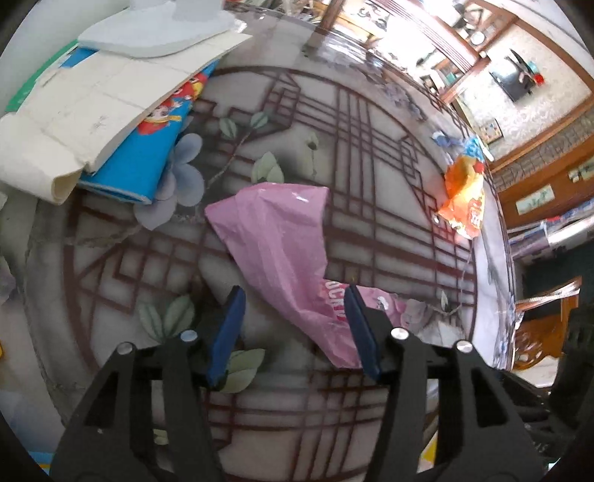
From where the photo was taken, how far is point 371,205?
19.7cm

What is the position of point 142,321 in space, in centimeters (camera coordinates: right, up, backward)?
(-9.0, -4.9, -10.7)

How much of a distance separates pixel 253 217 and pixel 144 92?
13.0 cm

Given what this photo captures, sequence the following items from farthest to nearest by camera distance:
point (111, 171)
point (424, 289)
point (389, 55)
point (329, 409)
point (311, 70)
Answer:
point (389, 55)
point (311, 70)
point (424, 289)
point (329, 409)
point (111, 171)

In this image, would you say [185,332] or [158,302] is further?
[158,302]

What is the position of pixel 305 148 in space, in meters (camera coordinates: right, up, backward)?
(0.007, 0.080, -0.188)

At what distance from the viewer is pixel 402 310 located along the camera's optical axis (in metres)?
0.177

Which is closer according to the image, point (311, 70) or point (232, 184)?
point (232, 184)

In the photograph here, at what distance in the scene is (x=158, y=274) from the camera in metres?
0.119

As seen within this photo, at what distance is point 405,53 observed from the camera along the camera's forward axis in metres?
0.371

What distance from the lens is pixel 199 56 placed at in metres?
0.143

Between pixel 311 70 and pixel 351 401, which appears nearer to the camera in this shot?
pixel 351 401

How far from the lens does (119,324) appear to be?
0.328ft

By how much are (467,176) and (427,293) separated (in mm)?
151

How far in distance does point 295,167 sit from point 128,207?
12.9 centimetres

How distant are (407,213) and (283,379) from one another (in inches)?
7.43

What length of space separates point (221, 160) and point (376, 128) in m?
0.192

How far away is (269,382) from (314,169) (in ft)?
0.533

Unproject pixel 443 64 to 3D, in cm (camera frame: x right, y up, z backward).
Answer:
(252.5, 299.0, -242.4)

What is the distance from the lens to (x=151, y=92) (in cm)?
11.7

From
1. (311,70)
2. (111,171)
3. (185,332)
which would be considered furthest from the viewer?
(311,70)

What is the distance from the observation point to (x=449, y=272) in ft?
0.717

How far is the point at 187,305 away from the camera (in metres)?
0.121
